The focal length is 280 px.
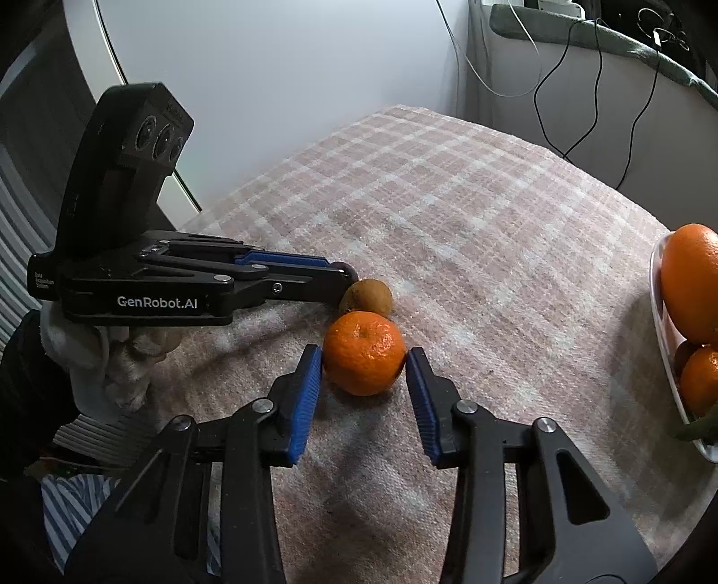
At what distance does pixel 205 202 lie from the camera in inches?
12.44

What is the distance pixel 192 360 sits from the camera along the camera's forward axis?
0.17 meters

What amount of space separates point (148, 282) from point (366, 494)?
0.13m

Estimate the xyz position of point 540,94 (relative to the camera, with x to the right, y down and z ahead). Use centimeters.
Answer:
(34.7, -36.5, 35.3)

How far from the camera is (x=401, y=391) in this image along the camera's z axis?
13.0 cm

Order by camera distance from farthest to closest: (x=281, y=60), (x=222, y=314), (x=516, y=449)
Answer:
1. (x=281, y=60)
2. (x=222, y=314)
3. (x=516, y=449)

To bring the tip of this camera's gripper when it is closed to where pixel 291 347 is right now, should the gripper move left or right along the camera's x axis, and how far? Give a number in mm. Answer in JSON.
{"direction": "left", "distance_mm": 43}

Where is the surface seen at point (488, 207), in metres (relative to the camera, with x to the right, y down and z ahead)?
(0.101, -0.060, 0.199)

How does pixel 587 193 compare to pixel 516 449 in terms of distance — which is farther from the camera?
pixel 587 193

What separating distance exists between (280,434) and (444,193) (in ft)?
0.70

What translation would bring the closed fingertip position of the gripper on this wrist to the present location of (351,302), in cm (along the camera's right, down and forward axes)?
(-0.6, -2.6, 1.8)

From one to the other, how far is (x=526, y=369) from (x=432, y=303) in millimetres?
67

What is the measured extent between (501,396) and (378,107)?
44.2 cm

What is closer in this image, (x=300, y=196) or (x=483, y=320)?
(x=483, y=320)

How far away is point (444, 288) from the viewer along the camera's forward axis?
16.4cm

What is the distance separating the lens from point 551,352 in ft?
0.41

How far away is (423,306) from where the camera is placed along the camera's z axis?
0.16 m

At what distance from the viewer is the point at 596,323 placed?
124 millimetres

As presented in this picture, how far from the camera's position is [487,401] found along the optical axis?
117 millimetres

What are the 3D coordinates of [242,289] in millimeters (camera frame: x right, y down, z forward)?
(-48, 2, 105)

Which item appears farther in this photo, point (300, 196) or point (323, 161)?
point (323, 161)

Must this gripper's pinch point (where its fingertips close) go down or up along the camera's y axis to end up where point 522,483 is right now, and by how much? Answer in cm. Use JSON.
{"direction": "down", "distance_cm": 2.2}

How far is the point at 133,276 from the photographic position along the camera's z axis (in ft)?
0.25

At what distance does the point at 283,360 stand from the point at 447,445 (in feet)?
0.37

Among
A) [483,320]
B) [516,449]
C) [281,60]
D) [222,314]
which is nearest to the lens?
[516,449]

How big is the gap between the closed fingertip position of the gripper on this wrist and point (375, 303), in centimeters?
3.1

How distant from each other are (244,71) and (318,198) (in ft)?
0.67
